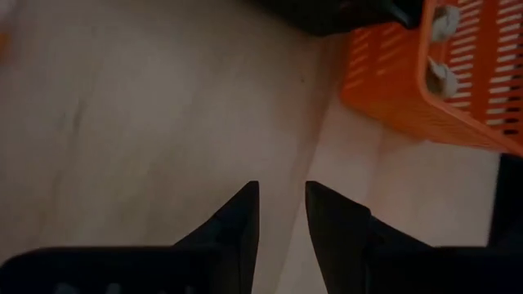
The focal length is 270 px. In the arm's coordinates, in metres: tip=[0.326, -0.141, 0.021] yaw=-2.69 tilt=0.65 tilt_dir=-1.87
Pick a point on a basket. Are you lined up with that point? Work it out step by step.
Basket: at (458, 90)
Where the gripper would land if lowered vertically: (260, 192)
Gap right in the image ≈ 0.138 m
Gap up in the image ≈ 0.067 m
Image right, in the arm's axes = (cos(yaw), sin(yaw)) = (cos(-2.69), sin(-2.69)) = (-0.900, -0.436)
Image up, in the arm's axes = (-sin(yaw), cos(yaw)) = (0.436, -0.900)
Move = gap right × image right + gap up × image up = 0.138 × (-0.900, -0.436) + 0.067 × (0.436, -0.900) = (-0.095, -0.120) m
Target = tip + move = (0.326, -0.141) + (-0.095, -0.120) = (0.231, -0.261) m
Distance to move = √((-0.095)² + (-0.120)²) = 0.153 m
Lined up (within 0.02 m)? 0.153 ≥ 0.02, so no
